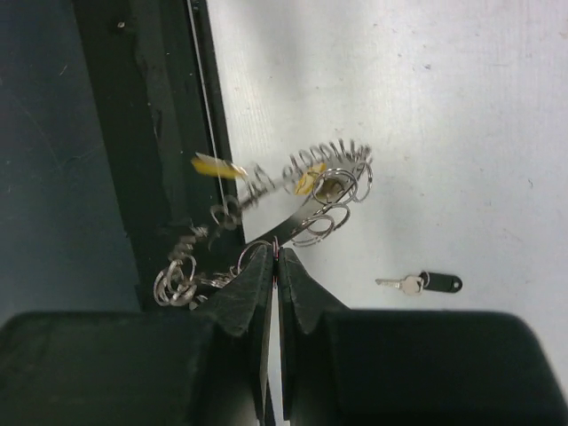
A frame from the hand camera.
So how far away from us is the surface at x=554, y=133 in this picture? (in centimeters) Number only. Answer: 34.6
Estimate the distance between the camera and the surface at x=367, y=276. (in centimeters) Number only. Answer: 40.7
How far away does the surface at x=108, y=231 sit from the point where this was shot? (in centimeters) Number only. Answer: 45.1
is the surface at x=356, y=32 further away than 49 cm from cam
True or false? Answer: False
